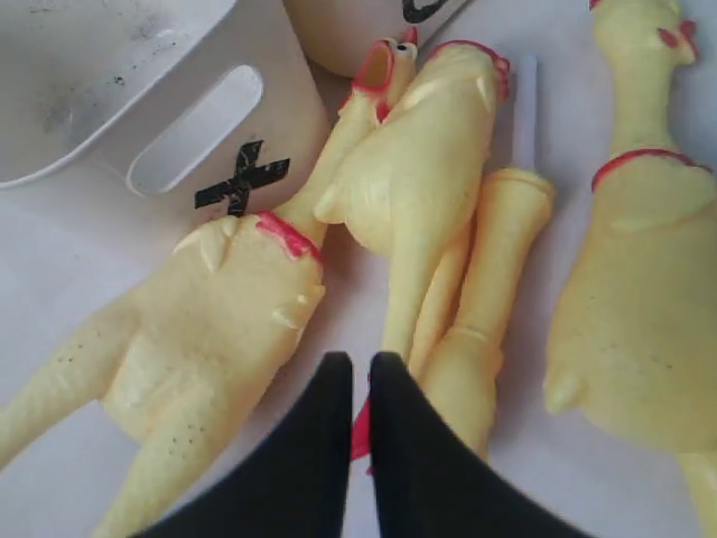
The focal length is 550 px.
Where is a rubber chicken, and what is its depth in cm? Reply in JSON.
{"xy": [177, 358], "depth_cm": 25.3}
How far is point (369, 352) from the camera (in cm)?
30.7
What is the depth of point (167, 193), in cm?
27.1
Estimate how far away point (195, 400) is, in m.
0.25
